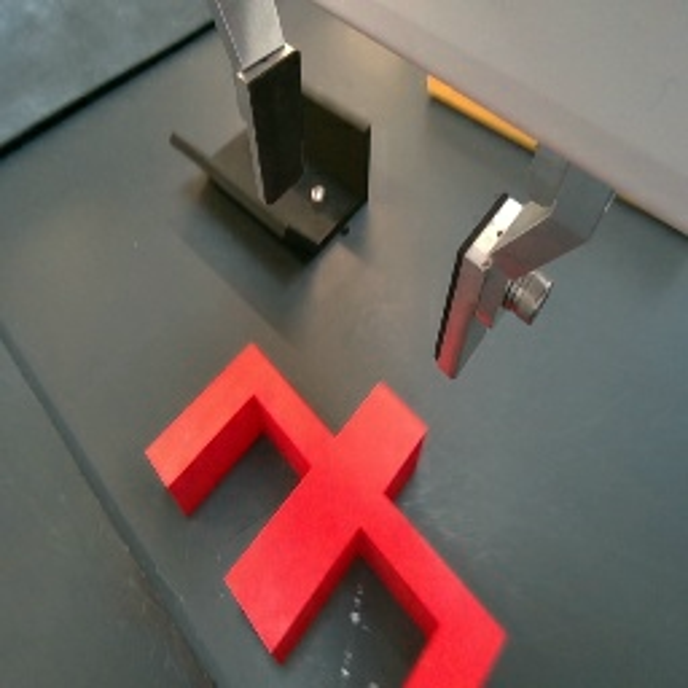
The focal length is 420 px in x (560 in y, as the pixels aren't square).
How much larger is the depth of the point at (662, 533) than that of the point at (114, 624)? A rough figure will do.
Answer:
Approximately 3 cm
How much larger is the depth of the point at (315, 30) than that of the point at (135, 509)? A rough figure will do.
Answer:
Approximately 23 cm
How much larger is the depth of the point at (450, 178) than that of the point at (468, 417)? A rough figure will do.
Answer:
Approximately 10 cm
What depth would a depth sensor at the camera report for the point at (624, 571)? A rough figure will do.
Answer:
Approximately 20 cm
